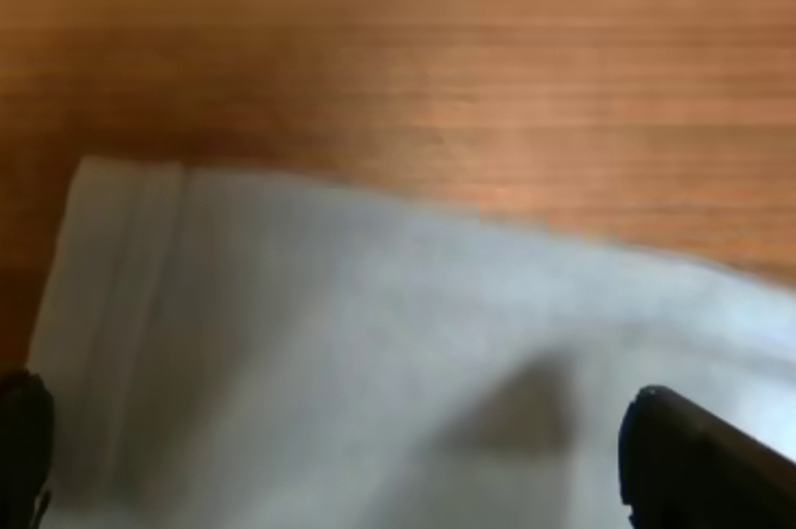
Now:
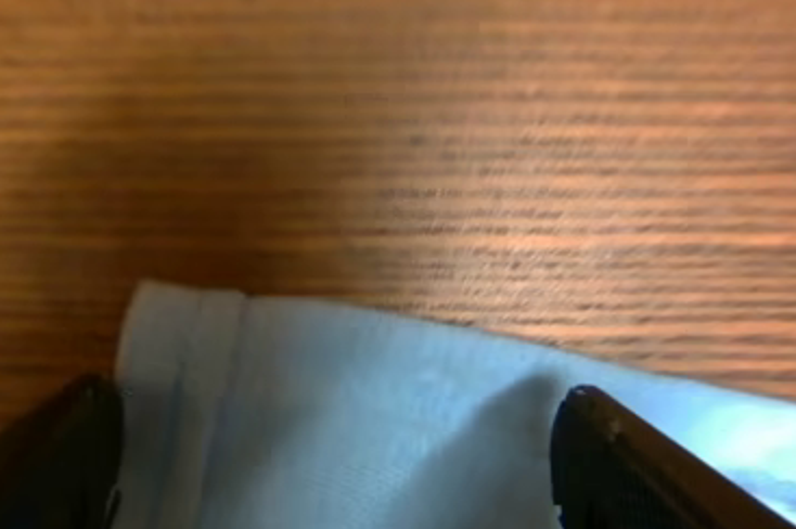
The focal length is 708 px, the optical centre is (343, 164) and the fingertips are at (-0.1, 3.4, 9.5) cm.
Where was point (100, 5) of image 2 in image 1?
out of view
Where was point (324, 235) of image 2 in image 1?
[290, 102]
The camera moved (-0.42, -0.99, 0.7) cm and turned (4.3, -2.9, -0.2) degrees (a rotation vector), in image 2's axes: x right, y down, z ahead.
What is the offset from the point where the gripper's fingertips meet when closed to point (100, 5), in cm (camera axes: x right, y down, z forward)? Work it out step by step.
Same point in image 1: out of view, so can't triangulate
Depth: about 11.6 cm
Right of the camera = (x - centre x) * depth / focal length = (100 - 343) * 11.6 / 708 = -4.0 cm
Down from the camera = (y - centre y) * depth / focal length = (5 - 164) * 11.6 / 708 = -2.6 cm
Offset = (right, down, depth) - fingertips = (-4.0, -2.6, 11.6) - (-0.1, 3.4, 9.5) = (-3.9, -6.0, 2.1) cm
Between the fingers? no
